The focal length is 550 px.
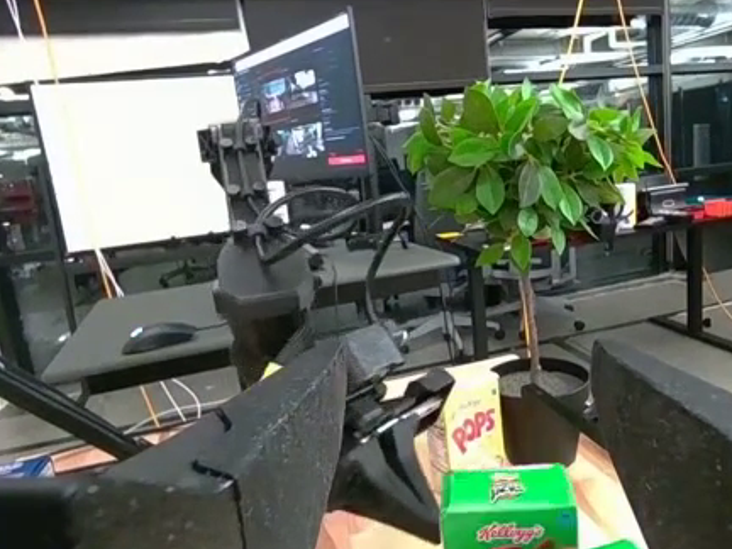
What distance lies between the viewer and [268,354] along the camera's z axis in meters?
0.39

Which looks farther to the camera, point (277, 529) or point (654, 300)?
point (654, 300)

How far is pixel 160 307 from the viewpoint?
1375 millimetres

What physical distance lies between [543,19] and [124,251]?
319.3cm

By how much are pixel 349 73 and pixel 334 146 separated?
160 millimetres

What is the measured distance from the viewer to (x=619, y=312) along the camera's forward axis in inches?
147.56

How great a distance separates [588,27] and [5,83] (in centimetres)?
376.2

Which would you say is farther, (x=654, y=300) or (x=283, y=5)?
(x=654, y=300)

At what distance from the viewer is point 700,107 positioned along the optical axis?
4.36m

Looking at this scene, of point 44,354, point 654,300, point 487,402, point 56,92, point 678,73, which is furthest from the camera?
point 678,73

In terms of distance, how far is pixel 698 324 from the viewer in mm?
3186

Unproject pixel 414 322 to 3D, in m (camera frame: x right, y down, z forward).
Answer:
(0.339, 0.327, 3.754)

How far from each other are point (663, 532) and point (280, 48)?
1.35 metres

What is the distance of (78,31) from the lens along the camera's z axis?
10.478 feet

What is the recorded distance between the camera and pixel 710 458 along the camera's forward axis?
65mm

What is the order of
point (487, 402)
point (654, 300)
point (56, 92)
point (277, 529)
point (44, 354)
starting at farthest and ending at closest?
point (654, 300) → point (44, 354) → point (56, 92) → point (487, 402) → point (277, 529)

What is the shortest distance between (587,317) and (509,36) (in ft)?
6.79

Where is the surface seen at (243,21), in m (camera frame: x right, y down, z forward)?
(-0.717, -1.500, 3.315)

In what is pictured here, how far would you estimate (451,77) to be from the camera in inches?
141.05

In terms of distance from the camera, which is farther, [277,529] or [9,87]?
[9,87]

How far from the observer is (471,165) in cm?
48.2

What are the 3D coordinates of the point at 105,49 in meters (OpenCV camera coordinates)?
(-1.463, -1.275, 3.256)

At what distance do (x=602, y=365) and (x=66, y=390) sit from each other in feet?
3.57
